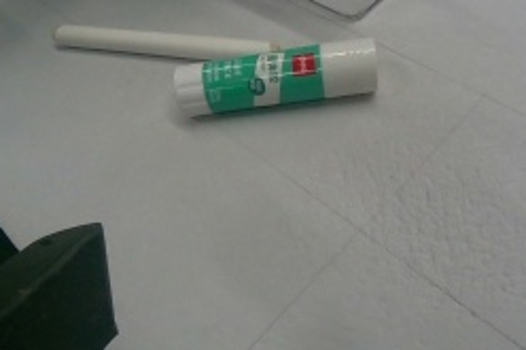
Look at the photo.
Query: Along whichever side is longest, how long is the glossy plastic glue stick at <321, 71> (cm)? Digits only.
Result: 9.5
